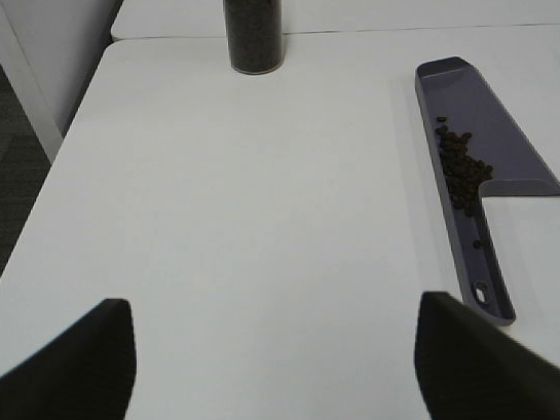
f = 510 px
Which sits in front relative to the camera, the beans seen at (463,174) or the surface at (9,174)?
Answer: The beans seen at (463,174)
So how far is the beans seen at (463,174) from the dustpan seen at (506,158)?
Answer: 5.1 cm
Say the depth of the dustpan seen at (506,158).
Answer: 50.0 cm
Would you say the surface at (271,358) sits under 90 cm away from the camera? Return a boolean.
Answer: True
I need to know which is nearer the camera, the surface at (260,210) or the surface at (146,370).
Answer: The surface at (146,370)
